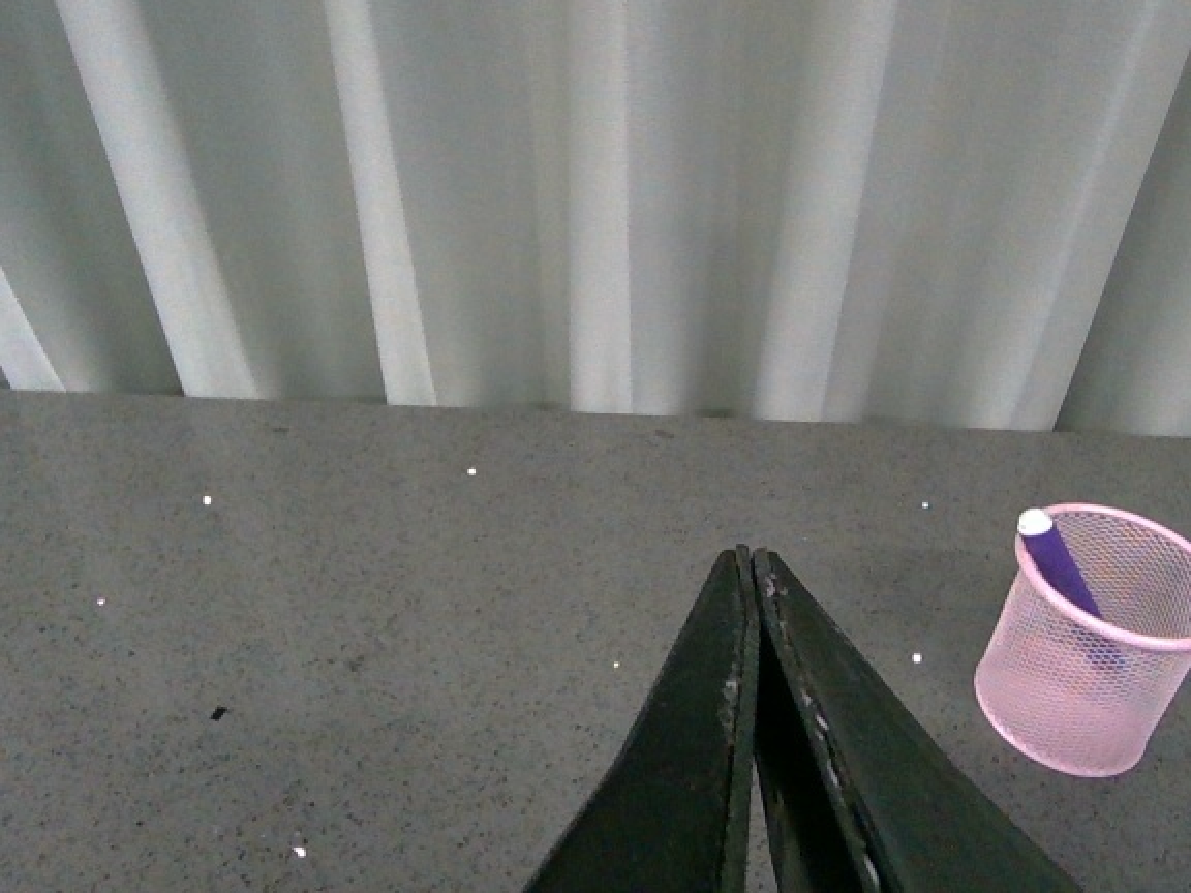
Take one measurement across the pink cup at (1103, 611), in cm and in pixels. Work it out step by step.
True span ≈ 12.7 cm
Opposite edges: (1010, 743), (1163, 527)
Apparent span = √((1163 − 1010)² + (743 − 527)²) = 265 px
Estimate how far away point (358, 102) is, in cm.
50.1
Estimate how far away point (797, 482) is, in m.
0.578
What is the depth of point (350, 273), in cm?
61.9
